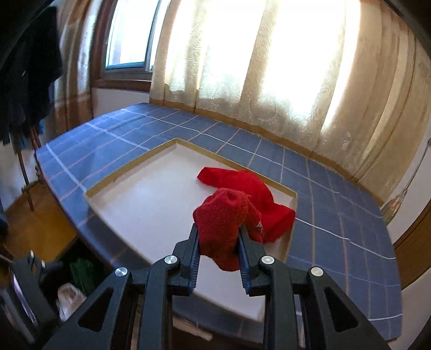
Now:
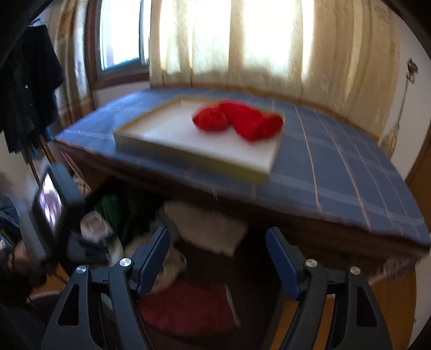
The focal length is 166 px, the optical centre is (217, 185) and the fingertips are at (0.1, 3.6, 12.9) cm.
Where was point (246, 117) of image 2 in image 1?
[259, 201]
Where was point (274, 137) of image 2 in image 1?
[286, 232]
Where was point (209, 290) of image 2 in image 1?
out of view
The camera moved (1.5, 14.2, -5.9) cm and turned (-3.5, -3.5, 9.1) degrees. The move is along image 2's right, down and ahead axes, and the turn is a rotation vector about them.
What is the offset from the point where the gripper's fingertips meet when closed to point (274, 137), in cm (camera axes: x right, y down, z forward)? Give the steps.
Same point in image 1: (286, 232)
Lens distortion: too large to triangulate
Estimated depth ~ 30.7 cm
Right of the camera ~ 11.3 cm
Down from the camera ~ -9.5 cm
Offset = (right, down, depth) - fingertips = (11.3, -9.5, 30.7) - (0.1, 3.6, 12.9) = (11.2, -13.1, 17.8) cm
Between the fingers? no
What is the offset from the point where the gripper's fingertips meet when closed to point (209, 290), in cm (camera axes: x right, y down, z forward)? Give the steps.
Same point in image 1: out of view, so can't triangulate
Estimated depth ~ 22.9 cm
Right of the camera ~ -1.4 cm
Down from the camera ~ 17.1 cm
Offset = (right, down, depth) - fingertips = (-1.4, 17.1, 22.9) - (0.1, 3.6, 12.9) = (-1.5, 13.5, 10.0) cm
Between the fingers? no
